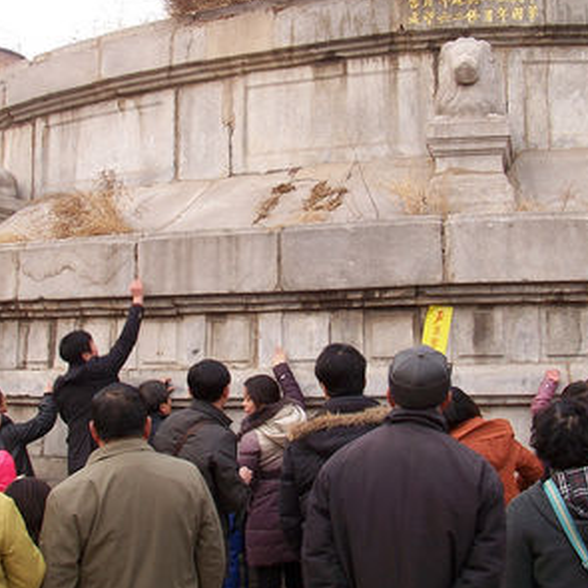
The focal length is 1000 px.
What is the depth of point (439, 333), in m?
6.742
